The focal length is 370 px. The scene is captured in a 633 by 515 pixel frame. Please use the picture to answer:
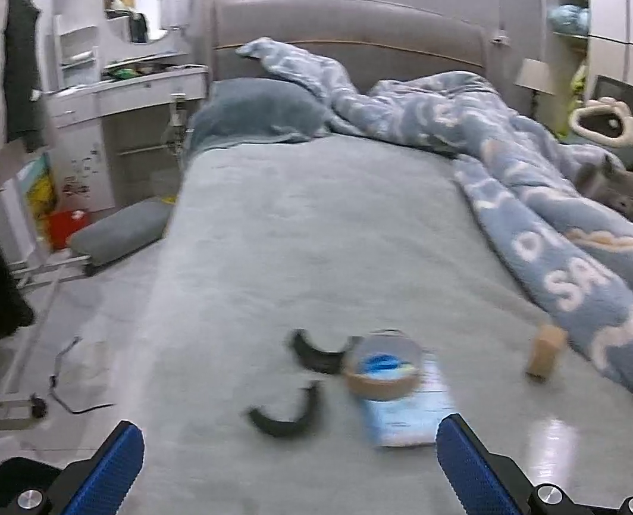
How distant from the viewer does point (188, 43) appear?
58.83 inches

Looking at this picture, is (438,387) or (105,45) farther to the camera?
(105,45)

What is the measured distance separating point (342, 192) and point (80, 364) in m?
0.787

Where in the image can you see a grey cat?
(613, 189)

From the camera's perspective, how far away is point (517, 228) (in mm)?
410

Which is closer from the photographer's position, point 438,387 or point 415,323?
point 438,387

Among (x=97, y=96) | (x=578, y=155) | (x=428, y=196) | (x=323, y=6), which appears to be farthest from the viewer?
(x=323, y=6)

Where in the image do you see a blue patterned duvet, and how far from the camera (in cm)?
(587, 223), 34.9 cm

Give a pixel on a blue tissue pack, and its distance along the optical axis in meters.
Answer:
[409,413], 0.208 meters

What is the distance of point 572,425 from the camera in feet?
0.675

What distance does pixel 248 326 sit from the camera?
11.84 inches

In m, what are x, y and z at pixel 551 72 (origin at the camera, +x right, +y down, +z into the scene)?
(1.492, -1.235, 1.757)

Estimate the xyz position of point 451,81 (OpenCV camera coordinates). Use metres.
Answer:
(0.637, -0.847, 1.503)

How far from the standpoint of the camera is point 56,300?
1020 mm

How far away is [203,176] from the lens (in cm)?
68.7

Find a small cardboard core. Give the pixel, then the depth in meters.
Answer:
(547, 353), 0.229 meters

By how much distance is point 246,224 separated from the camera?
48.5cm

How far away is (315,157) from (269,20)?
3.668ft

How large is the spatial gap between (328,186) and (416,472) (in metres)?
0.506

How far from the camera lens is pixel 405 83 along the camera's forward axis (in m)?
1.559

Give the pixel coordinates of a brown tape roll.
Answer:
[381, 368]

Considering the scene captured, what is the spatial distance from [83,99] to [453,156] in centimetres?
143.4

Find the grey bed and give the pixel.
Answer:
[307,246]
